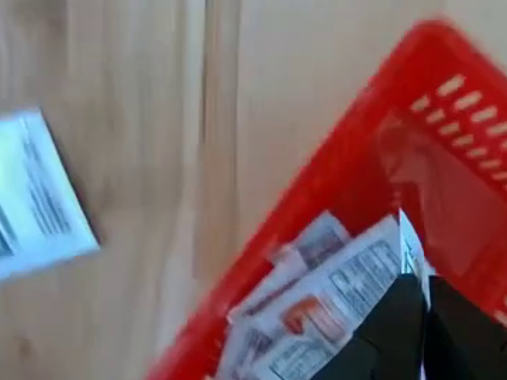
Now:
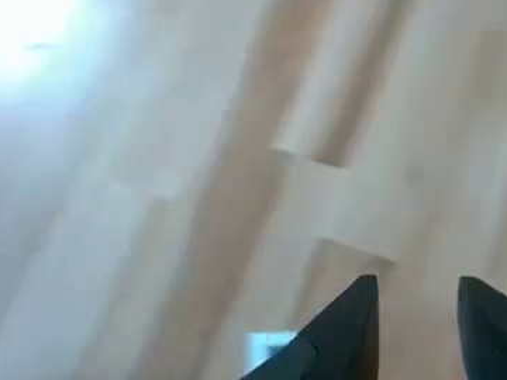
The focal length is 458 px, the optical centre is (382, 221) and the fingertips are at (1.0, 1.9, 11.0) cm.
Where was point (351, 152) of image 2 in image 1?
out of view
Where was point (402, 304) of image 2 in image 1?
[90, 60]
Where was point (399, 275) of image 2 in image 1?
[72, 11]
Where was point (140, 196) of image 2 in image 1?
out of view
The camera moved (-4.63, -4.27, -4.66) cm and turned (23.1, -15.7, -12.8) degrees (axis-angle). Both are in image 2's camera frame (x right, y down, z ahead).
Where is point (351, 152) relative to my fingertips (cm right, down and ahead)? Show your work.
In image 1: out of view, so can't triangulate
Depth ≈ 26.0 cm
Right of the camera = (x - centre x) × depth / focal length = (351 - 382) × 26.0 / 458 = -1.8 cm
Down from the camera = (y - centre y) × depth / focal length = (152 - 221) × 26.0 / 458 = -3.9 cm
From the fingertips = (right, down, depth) - fingertips = (-1.8, -3.9, 26.0) - (1.0, 1.9, 11.0) = (-2.8, -5.8, 15.0) cm
Is that point where the fingertips would close? no
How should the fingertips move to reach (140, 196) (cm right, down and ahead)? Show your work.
In image 1: out of view, so can't triangulate
Depth ≈ 26.2 cm
Right of the camera ≈ -14.0 cm
Down from the camera ≈ -1.4 cm
From the fingertips = (right, down, depth) - fingertips = (-14.0, -1.4, 26.2) - (1.0, 1.9, 11.0) = (-15.0, -3.3, 15.2) cm
Is that point where the fingertips would close? no
